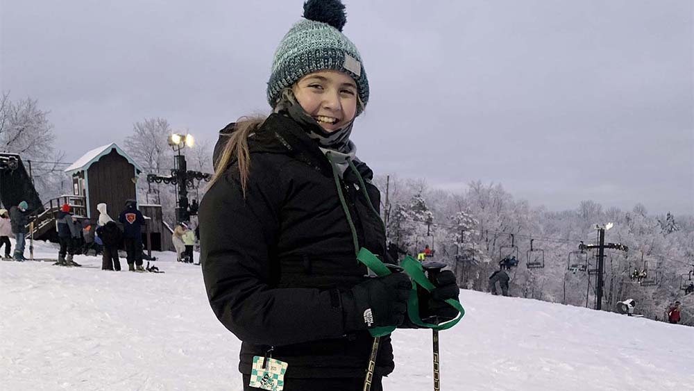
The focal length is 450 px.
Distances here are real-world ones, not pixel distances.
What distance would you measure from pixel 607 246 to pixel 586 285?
32.4 m

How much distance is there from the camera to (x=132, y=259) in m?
11.8

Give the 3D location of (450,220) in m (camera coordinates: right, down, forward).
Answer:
(11.02, 2.67, 47.91)

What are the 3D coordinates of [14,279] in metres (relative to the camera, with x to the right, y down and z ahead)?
(-6.48, 1.63, 8.72)

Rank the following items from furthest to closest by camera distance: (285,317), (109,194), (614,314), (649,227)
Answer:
(649,227), (109,194), (614,314), (285,317)

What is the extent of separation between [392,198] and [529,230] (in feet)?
47.2

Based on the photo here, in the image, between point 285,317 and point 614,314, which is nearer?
point 285,317

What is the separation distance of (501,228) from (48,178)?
1599 inches

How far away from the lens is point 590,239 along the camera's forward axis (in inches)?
1821

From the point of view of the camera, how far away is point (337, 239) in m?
1.43

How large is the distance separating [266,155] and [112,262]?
40.5 ft

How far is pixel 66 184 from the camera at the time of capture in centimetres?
3994

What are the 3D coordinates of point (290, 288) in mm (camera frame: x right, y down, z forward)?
(-166, 273, 1312)

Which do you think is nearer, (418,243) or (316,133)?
(316,133)

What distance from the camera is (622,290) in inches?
1799

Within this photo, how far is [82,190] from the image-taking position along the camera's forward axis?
22.0m

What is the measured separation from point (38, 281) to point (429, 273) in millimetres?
9603

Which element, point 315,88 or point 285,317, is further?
point 315,88

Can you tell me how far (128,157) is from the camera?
23141mm

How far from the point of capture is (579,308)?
33.0ft

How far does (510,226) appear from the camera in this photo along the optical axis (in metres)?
45.6

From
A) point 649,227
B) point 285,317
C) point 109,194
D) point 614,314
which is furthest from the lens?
point 649,227

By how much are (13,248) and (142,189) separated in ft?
78.0
